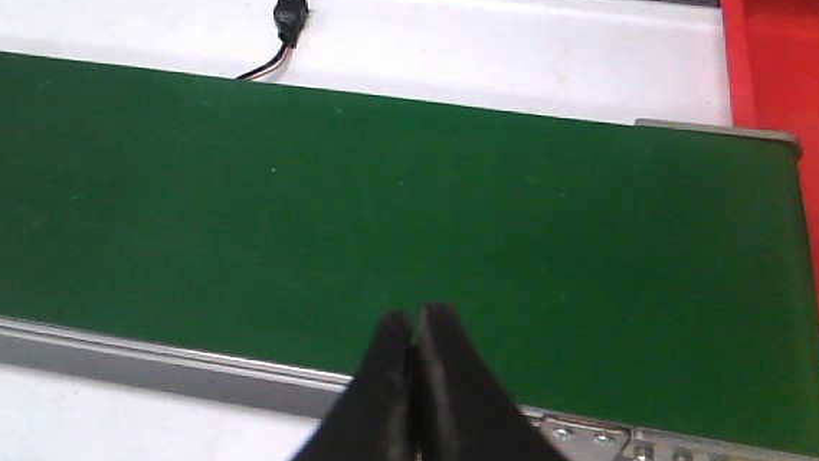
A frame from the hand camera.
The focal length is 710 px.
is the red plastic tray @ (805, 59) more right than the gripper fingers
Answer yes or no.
Yes
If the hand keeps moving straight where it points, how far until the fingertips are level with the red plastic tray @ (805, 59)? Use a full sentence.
Along the gripper's pointing direction, the red plastic tray @ (805, 59) lies ahead of the fingertips by 36.4 centimetres.
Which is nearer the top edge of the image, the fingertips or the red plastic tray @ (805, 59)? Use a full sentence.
The red plastic tray @ (805, 59) is closer to the top edge than the fingertips.
